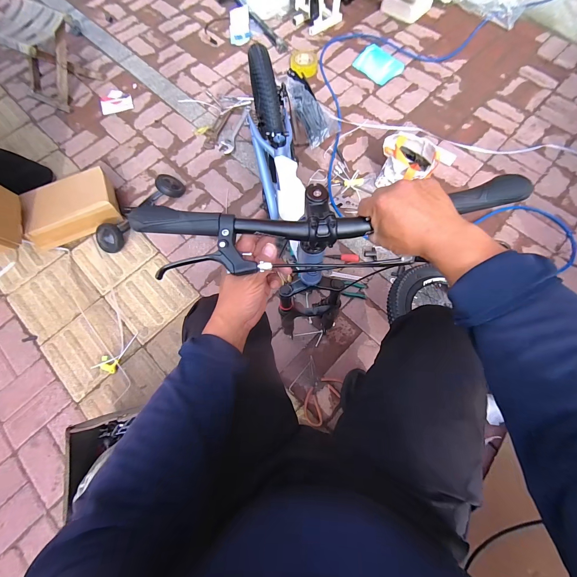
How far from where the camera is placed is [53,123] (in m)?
1.332

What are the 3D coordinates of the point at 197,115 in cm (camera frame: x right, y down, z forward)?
(-43.4, -82.7, 130.8)

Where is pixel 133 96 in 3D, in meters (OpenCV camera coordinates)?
(-0.781, -0.964, 1.381)

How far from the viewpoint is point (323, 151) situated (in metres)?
1.202

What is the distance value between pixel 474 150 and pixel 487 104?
12.07 inches

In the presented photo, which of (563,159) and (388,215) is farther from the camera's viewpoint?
(563,159)

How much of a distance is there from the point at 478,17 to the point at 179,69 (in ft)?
5.470

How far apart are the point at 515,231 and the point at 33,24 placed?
2357 millimetres

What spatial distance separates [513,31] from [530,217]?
125.6 cm

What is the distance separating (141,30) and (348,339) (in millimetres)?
2087

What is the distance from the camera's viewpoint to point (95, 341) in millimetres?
930

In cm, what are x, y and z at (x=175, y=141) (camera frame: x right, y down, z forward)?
(-51.7, -67.4, 125.8)

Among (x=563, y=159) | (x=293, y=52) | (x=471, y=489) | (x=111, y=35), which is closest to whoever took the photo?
(x=471, y=489)

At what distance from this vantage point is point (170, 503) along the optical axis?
28.5 centimetres

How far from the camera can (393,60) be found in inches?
53.12

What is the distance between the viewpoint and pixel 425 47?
150.9 cm

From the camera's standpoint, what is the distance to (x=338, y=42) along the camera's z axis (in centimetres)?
147.6

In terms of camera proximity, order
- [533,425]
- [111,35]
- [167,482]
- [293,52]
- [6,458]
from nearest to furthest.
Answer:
[533,425]
[167,482]
[6,458]
[293,52]
[111,35]

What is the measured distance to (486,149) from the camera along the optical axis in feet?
3.859

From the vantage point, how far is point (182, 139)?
4.121 ft

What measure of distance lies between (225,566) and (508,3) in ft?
8.196

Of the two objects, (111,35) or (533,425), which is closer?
(533,425)

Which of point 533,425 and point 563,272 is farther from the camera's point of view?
point 563,272
